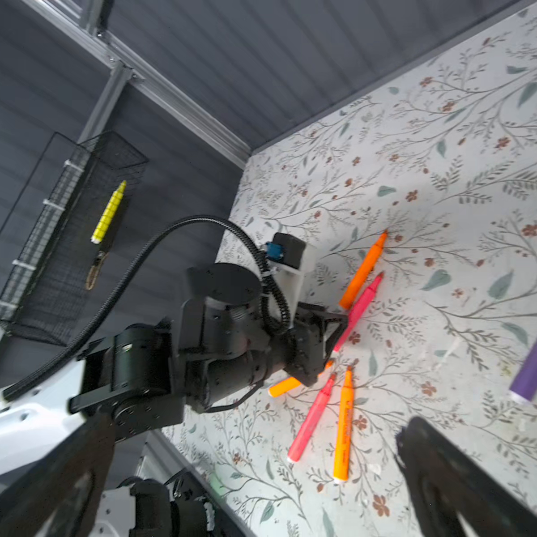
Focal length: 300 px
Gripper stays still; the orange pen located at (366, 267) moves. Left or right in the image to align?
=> left
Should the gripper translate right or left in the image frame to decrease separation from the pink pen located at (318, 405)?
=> right
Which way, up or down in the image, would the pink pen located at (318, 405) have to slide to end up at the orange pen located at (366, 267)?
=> up
